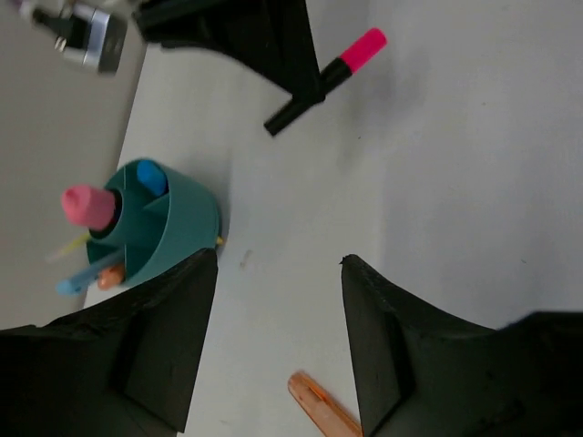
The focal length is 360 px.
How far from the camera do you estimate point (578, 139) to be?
0.279m

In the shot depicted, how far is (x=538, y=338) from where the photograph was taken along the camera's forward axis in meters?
0.036

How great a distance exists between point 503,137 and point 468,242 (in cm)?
9.8

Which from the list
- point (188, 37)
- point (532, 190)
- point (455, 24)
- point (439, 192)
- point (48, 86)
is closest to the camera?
point (188, 37)

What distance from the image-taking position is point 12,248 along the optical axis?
0.491 meters

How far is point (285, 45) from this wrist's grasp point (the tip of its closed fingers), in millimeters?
151

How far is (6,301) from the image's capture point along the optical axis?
484 mm

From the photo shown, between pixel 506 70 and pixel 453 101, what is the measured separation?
0.050 m

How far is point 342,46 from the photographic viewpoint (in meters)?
0.427

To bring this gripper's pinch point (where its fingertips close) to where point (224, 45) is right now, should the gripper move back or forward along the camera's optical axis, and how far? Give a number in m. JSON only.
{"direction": "forward", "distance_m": 0.070}

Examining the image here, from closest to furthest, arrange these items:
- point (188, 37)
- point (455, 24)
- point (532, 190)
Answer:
point (188, 37) < point (532, 190) < point (455, 24)

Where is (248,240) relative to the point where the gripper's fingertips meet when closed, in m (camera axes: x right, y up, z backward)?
(-0.045, -0.006, -0.274)

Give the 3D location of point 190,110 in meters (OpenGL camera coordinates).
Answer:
(-0.155, 0.171, -0.549)

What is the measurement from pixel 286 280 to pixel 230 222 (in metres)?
0.113

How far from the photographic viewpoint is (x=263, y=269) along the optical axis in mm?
400

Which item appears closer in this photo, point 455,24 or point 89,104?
point 455,24

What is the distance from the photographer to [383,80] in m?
0.384

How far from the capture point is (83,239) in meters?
0.433

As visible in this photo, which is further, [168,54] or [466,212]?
[168,54]

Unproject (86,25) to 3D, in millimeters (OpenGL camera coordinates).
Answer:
(-129, 124, -222)

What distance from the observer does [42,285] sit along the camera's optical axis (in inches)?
20.59

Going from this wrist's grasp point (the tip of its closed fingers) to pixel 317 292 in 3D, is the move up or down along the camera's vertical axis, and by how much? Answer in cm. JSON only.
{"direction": "down", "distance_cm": 5.4}

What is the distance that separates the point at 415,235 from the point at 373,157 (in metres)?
0.093

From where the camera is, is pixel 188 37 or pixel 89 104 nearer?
pixel 188 37

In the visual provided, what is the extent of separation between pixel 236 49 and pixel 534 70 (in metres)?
0.262

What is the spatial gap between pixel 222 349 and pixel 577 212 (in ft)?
1.165

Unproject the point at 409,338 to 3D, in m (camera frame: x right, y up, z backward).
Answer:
(0.022, -0.022, -0.066)
